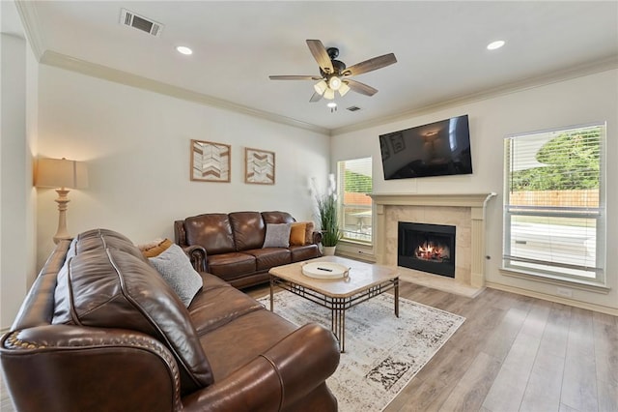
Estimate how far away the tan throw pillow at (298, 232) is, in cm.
411.3
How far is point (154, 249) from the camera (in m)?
2.246
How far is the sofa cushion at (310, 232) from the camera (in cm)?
416.0
